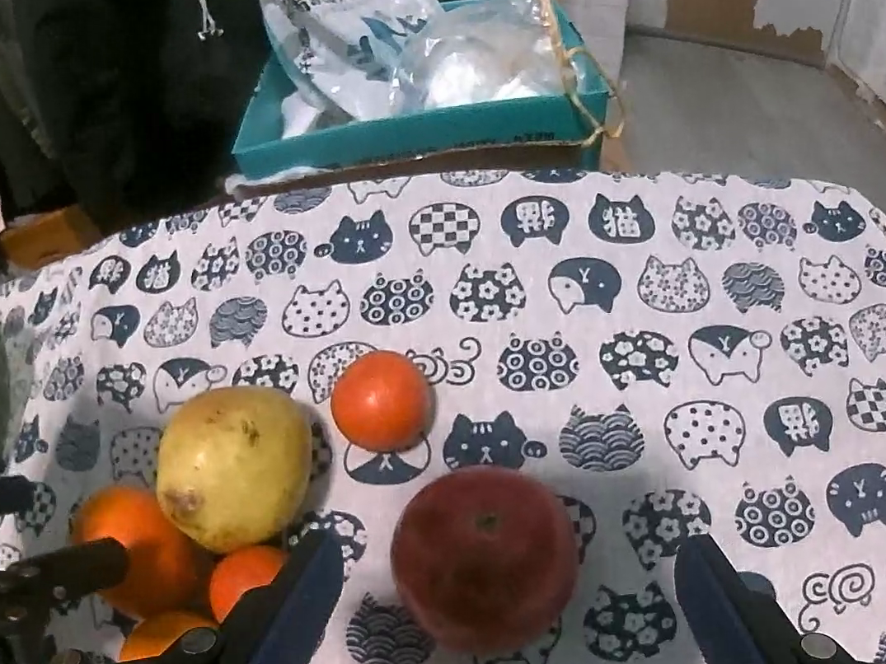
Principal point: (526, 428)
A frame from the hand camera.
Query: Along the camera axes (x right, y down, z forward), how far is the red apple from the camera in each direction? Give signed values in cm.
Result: [-0.7, 4.7, 15.9]
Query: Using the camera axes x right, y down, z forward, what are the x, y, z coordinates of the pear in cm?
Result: [-10.6, 2.2, 17.6]
